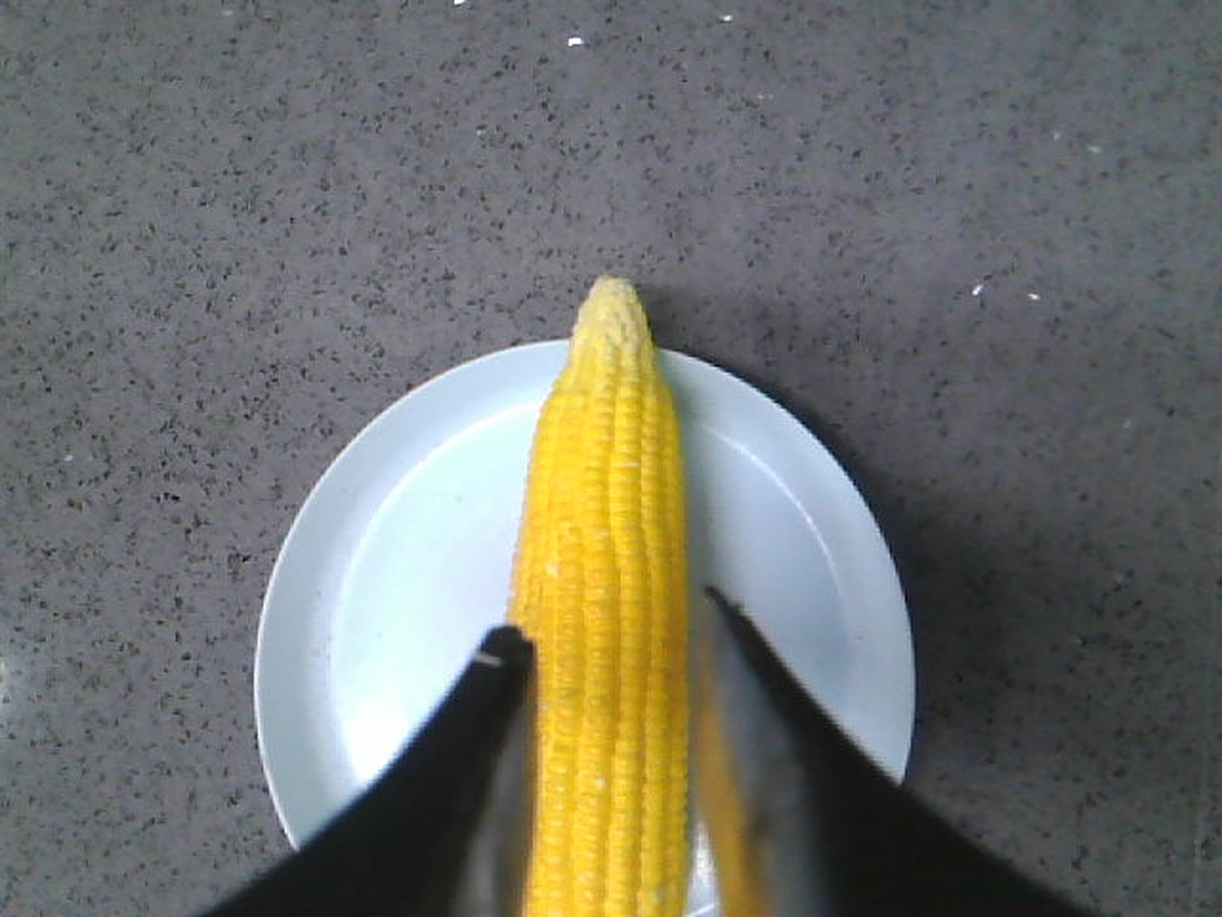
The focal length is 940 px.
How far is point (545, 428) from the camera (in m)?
0.253
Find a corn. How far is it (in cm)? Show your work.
Pixel: (600, 564)
Opposite edges: (512, 597), (686, 597)
Apparent size = 686 - 512 = 174 px
True size ≈ 4.5 cm
Depth = focal length · true size / apparent size = 940 · 4.5 / 174 = 24.3 cm
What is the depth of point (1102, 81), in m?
0.285
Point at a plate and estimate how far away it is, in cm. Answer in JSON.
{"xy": [388, 587], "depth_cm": 28.6}
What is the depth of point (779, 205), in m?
0.293
